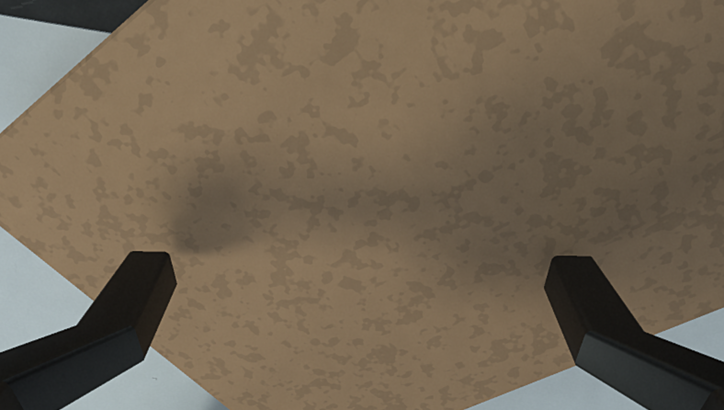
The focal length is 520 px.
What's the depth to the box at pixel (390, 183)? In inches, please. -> 4.3 in from the camera.
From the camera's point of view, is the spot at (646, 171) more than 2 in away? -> Yep.
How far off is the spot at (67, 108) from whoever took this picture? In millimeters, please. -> The camera is 103 mm from the spot at (67, 108).
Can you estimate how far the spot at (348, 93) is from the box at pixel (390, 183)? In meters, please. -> I'd say 0.021 m.
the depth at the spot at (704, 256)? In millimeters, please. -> It's 117 mm away.
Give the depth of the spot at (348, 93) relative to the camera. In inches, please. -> 3.9 in or so.
